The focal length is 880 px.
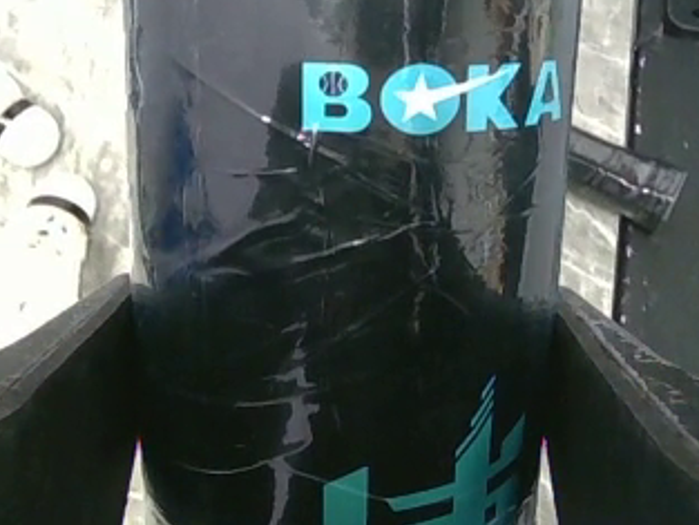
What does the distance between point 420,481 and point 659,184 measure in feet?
0.937

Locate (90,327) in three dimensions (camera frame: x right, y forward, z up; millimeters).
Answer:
(-35, 120, -9)

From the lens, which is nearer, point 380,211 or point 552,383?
point 380,211

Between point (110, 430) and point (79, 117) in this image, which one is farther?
point (79, 117)

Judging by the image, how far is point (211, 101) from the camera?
10.0 centimetres

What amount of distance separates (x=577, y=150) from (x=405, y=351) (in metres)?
0.291

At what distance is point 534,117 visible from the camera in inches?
4.14

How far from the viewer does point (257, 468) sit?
4.40 inches

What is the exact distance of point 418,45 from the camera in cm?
9.4

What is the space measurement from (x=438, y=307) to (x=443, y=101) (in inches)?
0.97

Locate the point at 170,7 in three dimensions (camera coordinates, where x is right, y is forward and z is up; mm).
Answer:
(-20, 99, 29)

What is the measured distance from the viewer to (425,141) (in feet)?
0.320

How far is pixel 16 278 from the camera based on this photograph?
0.362m

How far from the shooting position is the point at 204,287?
108 millimetres

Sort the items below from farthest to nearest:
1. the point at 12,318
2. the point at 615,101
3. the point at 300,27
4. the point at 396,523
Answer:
the point at 615,101, the point at 12,318, the point at 396,523, the point at 300,27

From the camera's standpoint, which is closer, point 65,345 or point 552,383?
point 65,345

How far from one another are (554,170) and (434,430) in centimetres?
3.7

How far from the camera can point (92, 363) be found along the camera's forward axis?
0.116m

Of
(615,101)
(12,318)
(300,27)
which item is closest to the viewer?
(300,27)

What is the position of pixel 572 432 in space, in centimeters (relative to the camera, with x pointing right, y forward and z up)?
(3.1, 12.0, -2.3)

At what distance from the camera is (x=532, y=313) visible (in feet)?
0.382

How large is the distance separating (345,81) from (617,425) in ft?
0.161

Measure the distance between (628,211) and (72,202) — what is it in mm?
235
